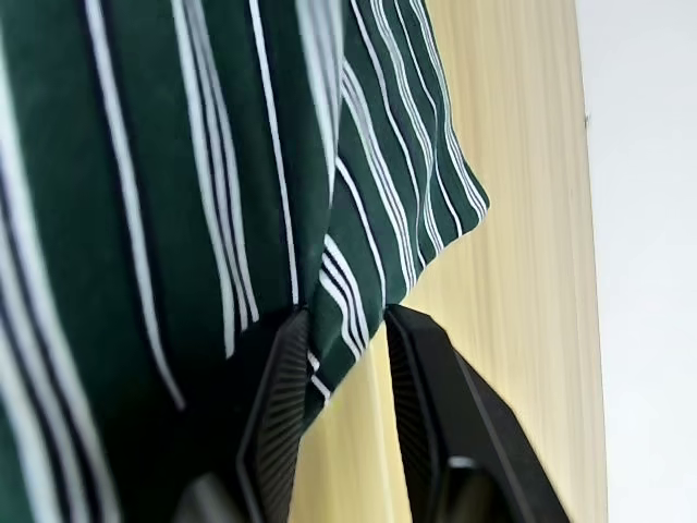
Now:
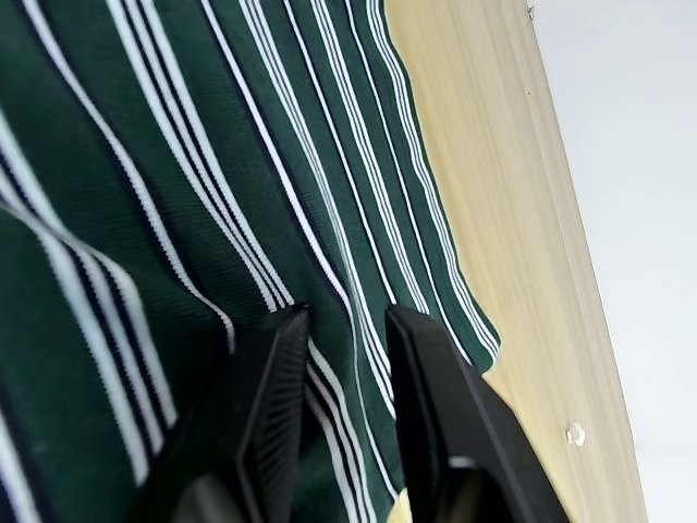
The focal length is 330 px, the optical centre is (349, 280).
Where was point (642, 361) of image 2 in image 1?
[626, 473]
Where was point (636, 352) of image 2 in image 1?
[623, 463]
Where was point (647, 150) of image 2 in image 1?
[672, 269]
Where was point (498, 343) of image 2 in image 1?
hidden
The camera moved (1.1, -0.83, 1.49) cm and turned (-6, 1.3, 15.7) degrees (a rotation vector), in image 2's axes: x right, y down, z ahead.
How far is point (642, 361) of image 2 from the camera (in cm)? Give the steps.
Match in image 1: (626, 473)
Lens distortion: small
Corrected for the turn = (626, 473) rotated by (6, -1.3, -15.7) degrees = (637, 352)
Shift in y = 352 - 361 = -9 px, too small to triangulate
Depth ≈ 53.2 cm
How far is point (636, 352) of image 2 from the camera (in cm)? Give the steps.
Match in image 1: (623, 463)
Lens distortion: small
Corrected for the turn = (623, 463) rotated by (6, -1.3, -15.7) degrees = (633, 344)
Shift in y = 344 - 352 = -8 px, too small to triangulate
Depth ≈ 53.5 cm
